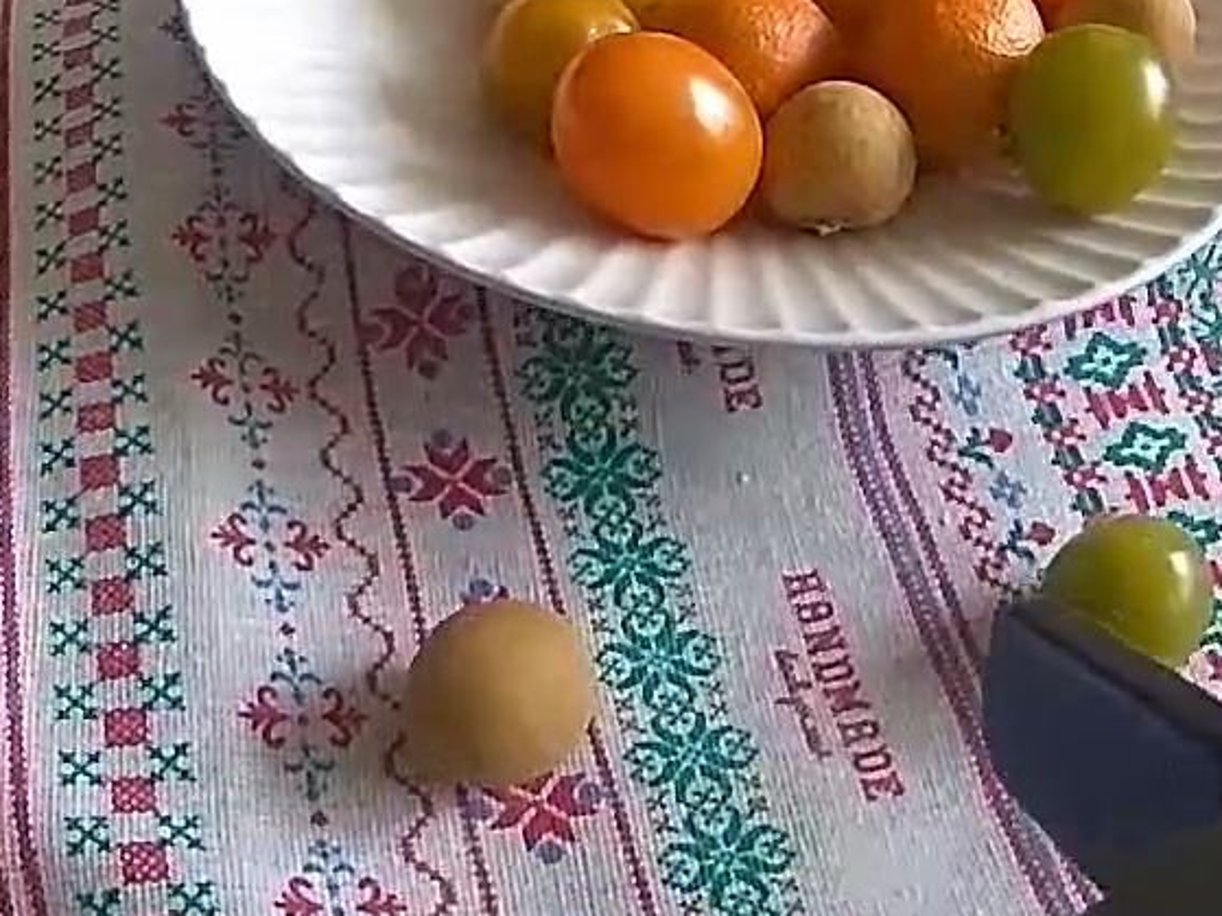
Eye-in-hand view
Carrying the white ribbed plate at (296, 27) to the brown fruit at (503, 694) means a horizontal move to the right in the frame.
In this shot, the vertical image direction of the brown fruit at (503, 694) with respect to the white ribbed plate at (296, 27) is down.
